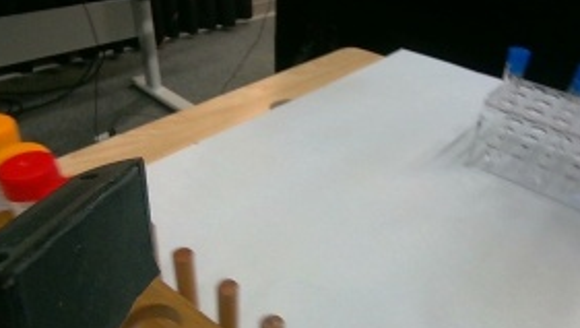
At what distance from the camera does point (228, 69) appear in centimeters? 214.6
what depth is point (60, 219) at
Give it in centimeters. 6.8
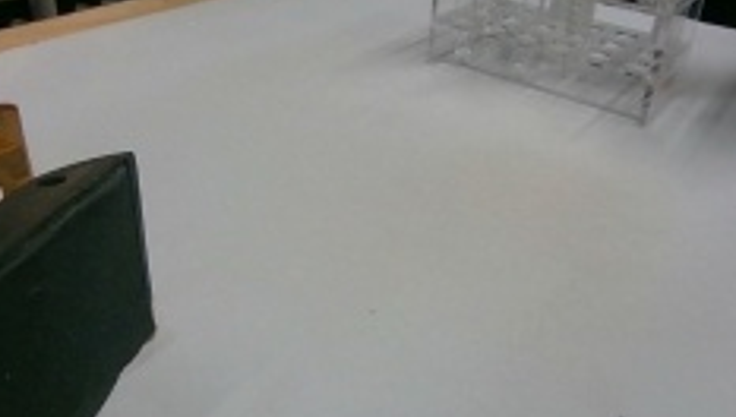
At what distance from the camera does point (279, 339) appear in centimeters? 23.8
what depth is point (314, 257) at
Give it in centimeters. 27.7
